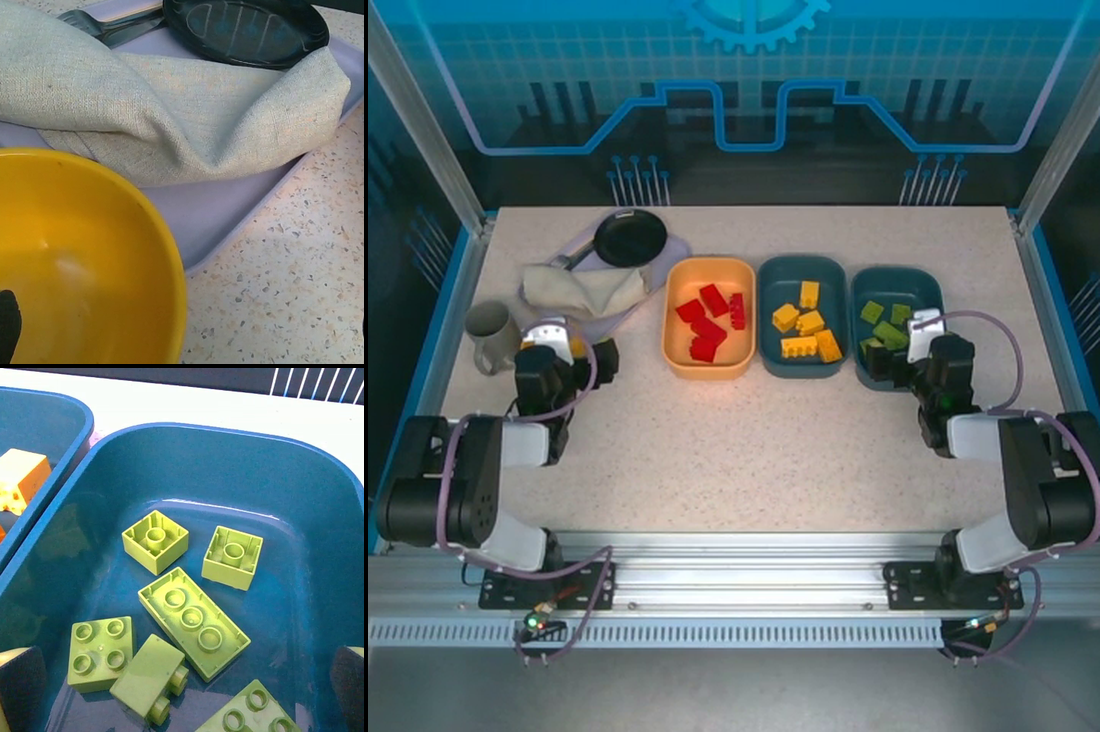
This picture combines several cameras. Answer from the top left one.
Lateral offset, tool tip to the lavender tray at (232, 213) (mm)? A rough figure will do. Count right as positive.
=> 23
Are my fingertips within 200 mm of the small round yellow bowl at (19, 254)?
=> Yes
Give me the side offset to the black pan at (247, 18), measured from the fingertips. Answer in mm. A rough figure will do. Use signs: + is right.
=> 50
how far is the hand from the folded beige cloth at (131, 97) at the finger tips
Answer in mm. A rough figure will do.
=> 125
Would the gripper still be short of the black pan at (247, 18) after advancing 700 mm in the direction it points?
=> No
